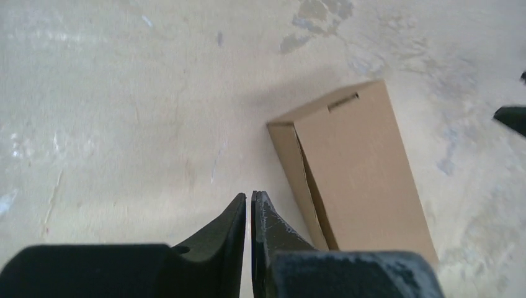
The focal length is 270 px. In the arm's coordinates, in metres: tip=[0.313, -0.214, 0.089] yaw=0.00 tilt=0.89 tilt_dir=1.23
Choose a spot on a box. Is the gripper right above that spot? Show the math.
Box: pixel (337, 139)
Spot straight below the gripper: (221, 178)
Offset right in the picture ≈ 0.074 m
Offset up in the picture ≈ 0.032 m
Picture right, in the arm's axes = (cos(yaw), sin(yaw)) = (cos(0.00), sin(0.00)) = (1.000, 0.000)
Picture up, in the arm's axes = (-sin(yaw), cos(yaw)) = (0.000, 1.000)
Move = offset right × picture right + offset up × picture up = 0.074 × (1.000, 0.000) + 0.032 × (0.000, 1.000) = (0.074, 0.032) m
New position = tip + move = (0.313, -0.214) + (0.074, 0.032) = (0.387, -0.182) m
Distance to move = √(0.074² + 0.032²) = 0.081 m
Lined up (within 0.02 m)? 0.081 ≥ 0.02, so no
